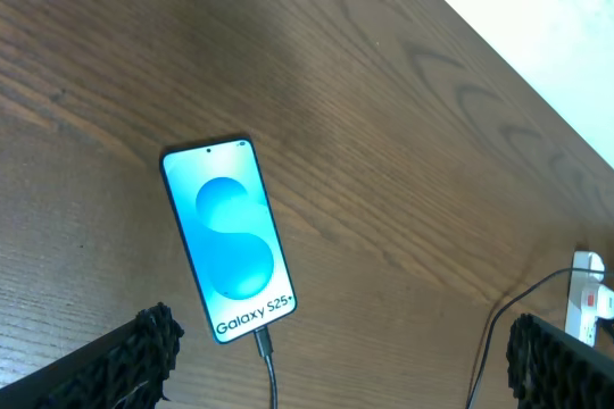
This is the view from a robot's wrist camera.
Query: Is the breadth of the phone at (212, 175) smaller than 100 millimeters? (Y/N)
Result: Y
